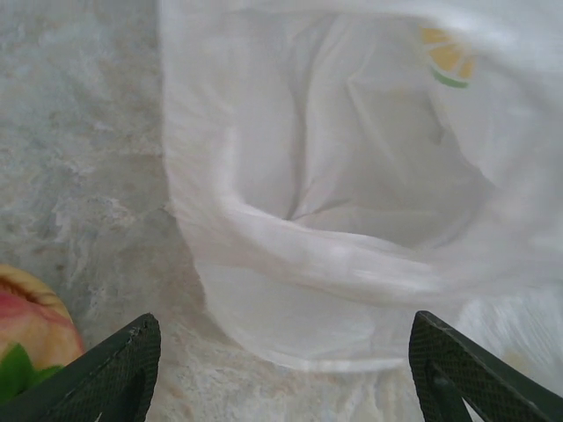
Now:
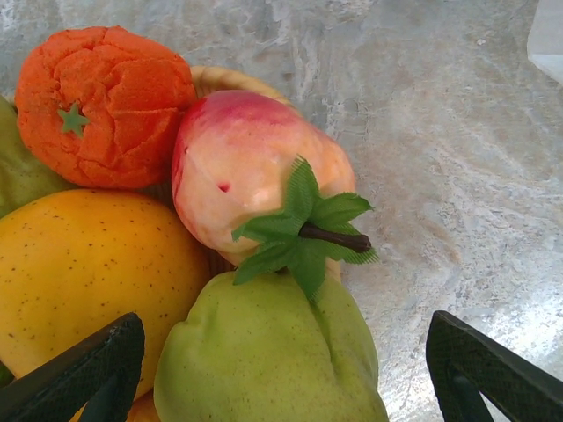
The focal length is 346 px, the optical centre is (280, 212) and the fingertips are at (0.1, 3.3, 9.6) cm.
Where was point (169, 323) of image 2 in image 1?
out of view
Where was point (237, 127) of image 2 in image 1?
out of view
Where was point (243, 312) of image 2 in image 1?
out of view
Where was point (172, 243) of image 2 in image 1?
out of view
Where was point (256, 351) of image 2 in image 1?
out of view
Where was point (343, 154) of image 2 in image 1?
[72, 334]
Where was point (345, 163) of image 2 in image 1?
[71, 341]
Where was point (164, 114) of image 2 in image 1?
out of view
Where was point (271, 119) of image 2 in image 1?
[2, 313]
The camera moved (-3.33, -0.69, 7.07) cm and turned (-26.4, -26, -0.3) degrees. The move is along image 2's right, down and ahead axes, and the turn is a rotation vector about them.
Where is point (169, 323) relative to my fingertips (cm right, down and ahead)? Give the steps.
Same point in image 1: out of view, so can't triangulate
Estimated depth ≈ 11.0 cm
Right of the camera = (x − centre x) × depth ÷ focal length = (169 − 280) × 11.0 ÷ 346 = -3.5 cm
Down from the camera = (y − centre y) × depth ÷ focal length = (323 − 212) × 11.0 ÷ 346 = 3.5 cm
Offset = (right, down, depth) − fingertips = (-3.5, 3.5, 11.0) − (0.1, 3.3, 9.6) = (-3.6, 0.2, 1.4) cm
Between the fingers? maybe
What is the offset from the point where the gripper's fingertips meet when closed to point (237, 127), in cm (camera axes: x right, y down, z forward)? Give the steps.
Same point in image 1: out of view, so can't triangulate
Estimated depth ≈ 10.0 cm
Right of the camera = (x − centre x) × depth ÷ focal length = (237 − 280) × 10.0 ÷ 346 = -1.2 cm
Down from the camera = (y − centre y) × depth ÷ focal length = (127 − 212) × 10.0 ÷ 346 = -2.5 cm
Offset = (right, down, depth) − fingertips = (-1.2, -2.5, 10.0) − (0.1, 3.3, 9.6) = (-1.3, -5.8, 0.4) cm
Between the fingers? no
